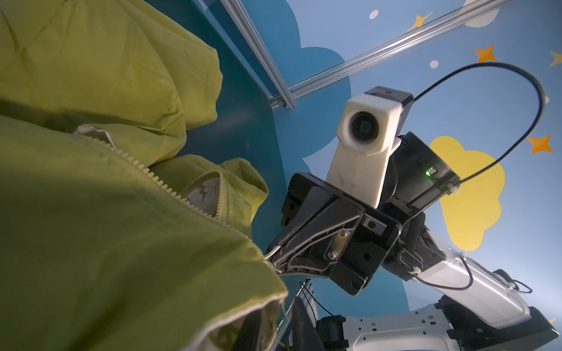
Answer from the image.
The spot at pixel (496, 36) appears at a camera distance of 24 in.
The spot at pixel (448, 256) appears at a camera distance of 10 in.
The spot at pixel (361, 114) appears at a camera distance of 5 in.
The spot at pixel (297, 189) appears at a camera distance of 7 in.
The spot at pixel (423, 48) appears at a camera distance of 26 in.
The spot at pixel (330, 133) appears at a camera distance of 30 in.
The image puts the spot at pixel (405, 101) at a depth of 5 in.
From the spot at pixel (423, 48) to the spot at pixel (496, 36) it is 7 in.
